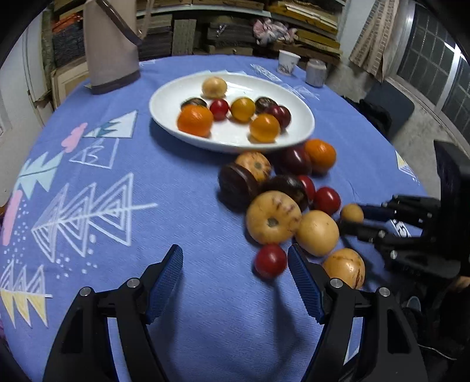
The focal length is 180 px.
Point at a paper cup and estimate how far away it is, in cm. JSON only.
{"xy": [288, 60], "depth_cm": 44.1}
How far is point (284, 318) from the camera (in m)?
0.122
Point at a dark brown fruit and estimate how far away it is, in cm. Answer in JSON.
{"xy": [289, 184], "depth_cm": 15.3}
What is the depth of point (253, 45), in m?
1.055
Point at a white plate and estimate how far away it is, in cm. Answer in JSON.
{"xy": [229, 137], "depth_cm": 22.9}
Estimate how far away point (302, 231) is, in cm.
15.0
